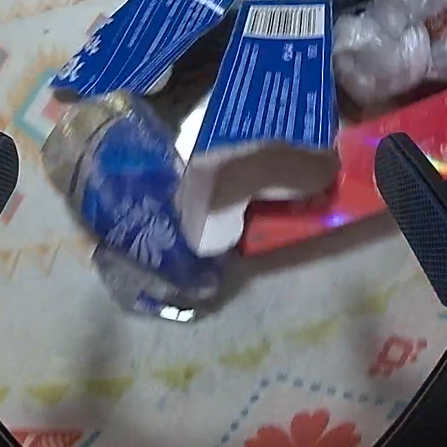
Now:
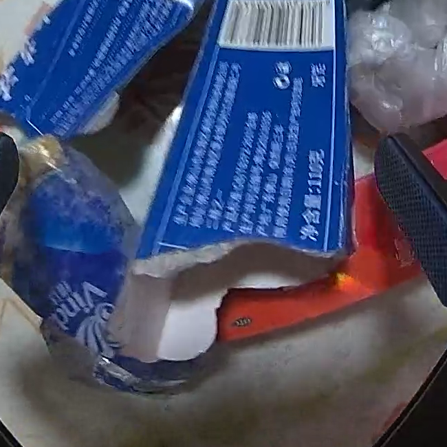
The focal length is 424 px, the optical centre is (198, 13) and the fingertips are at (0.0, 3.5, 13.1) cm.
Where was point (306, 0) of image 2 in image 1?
[304, 7]
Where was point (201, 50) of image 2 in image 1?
[230, 40]
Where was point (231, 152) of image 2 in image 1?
[255, 94]
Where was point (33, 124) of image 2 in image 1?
[98, 95]
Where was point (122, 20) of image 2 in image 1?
[171, 20]
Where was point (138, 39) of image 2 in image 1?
[183, 33]
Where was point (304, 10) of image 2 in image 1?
[303, 13]
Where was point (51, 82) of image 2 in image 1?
[112, 66]
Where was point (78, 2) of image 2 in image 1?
[136, 8]
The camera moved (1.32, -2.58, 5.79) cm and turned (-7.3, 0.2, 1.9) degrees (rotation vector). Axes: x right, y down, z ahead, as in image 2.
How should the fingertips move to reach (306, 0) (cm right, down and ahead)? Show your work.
Same point in image 1: (304, 7)
Lens distortion: small
With the camera's turn undone = (304, 7) rotated by (7.3, -0.2, -1.9) degrees = (302, -51)
Parallax in y = -51 - 0 = -51 px
Pixels from centre = -51 - 13 = -64 px
Depth = (focal length * move down - pixels from centre * move ahead) / parallax = (424 * (-2.58) - (-64) * 5.79) / (-51) = (-1093.92 - (-370.56)) / (-51) = -723.36 / (-51) = 14.2 cm
Right of the camera = (x - centre x) * depth / focal length = (306 - 198) * 14.2 / 424 = 3.6 cm
Down from the camera = (y - centre y) * depth / focal length = (0 - 13) * 14.2 / 424 = -0.4 cm
Offset = (right, down, depth) - fingertips = (3.6, -0.4, 14.2) - (0.0, 3.5, 13.1) = (3.6, -3.9, 1.1) cm
Would closing now pinch that exact spot? no
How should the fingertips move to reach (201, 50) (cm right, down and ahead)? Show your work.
Same point in image 1: (230, 40)
Lens distortion: small
With the camera's turn undone = (230, 40) rotated by (7.3, -0.2, -1.9) degrees = (228, -15)
Parallax in y = -15 - 50 = -65 px
Pixels from centre = -15 - 13 = -28 px
Depth = (focal length * move down - pixels from centre * move ahead) / parallax = (424 * (-2.58) - (-28) * 5.79) / (-65) = (-1093.92 - (-162.12)) / (-65) = -931.8 / (-65) = 14.3 cm
Right of the camera = (x - centre x) * depth / focal length = (201 - 198) * 14.3 / 424 = 0.1 cm
Down from the camera = (y - centre y) * depth / focal length = (50 - 13) * 14.3 / 424 = 1.2 cm
Offset = (right, down, depth) - fingertips = (0.1, 1.2, 14.3) - (0.0, 3.5, 13.1) = (0.1, -2.3, 1.2) cm
Would closing now pinch that exact spot? no
